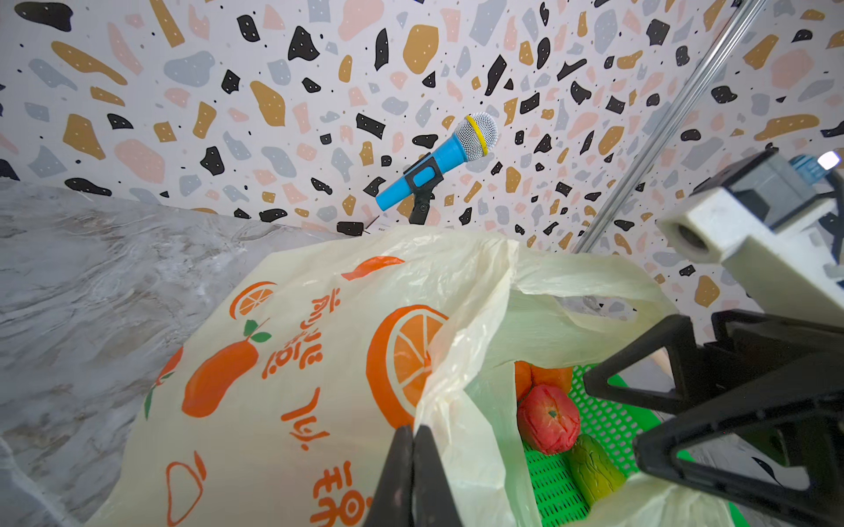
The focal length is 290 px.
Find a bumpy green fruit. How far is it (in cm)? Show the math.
Location: (594, 470)
Opposite edges: (573, 481), (608, 455)
Span in pixels = sqrt((608 - 573)^2 + (481 - 455)^2) = 44 px
Physical span: about 4.8 cm
Depth = focal length * physical span / span in pixels = 290 * 4.8 / 44 = 31.6 cm
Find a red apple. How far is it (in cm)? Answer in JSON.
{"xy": [547, 420], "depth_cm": 32.3}
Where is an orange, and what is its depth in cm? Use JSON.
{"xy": [543, 377], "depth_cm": 37.5}
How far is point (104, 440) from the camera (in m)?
0.235
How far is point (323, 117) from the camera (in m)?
0.489
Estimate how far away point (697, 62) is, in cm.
63.2
